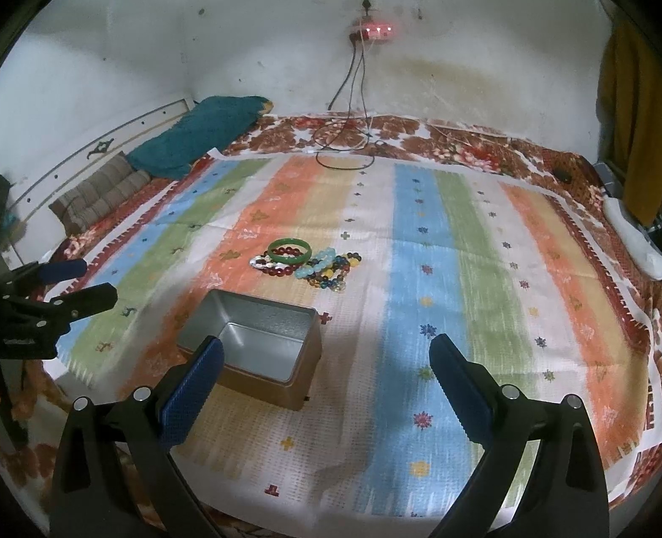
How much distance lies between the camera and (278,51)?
2.710 ft

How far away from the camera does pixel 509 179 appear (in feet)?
2.21

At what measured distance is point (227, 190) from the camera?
62.5 centimetres

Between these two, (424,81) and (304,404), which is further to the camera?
(424,81)

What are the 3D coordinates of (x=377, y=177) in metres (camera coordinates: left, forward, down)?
(-0.122, 0.640, -0.238)

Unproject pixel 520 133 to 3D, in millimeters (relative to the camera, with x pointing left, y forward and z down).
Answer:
(-817, 782, -586)

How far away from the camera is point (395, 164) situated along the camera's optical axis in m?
0.71

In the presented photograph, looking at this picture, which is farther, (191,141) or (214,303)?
(191,141)

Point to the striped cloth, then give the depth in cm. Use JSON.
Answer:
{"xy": [458, 255], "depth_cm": 41.4}

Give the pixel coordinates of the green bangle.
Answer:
[290, 251]

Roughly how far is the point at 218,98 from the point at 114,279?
3.363ft

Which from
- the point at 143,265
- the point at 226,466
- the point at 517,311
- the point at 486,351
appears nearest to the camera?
the point at 226,466

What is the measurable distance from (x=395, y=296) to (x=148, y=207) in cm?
70.8

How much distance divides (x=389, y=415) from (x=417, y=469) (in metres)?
0.07

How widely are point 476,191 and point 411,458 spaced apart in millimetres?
650

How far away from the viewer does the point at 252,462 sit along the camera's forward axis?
0.634ft

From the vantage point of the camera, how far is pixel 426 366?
277 millimetres

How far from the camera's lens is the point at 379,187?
600 millimetres

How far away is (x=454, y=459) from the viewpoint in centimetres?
18.8
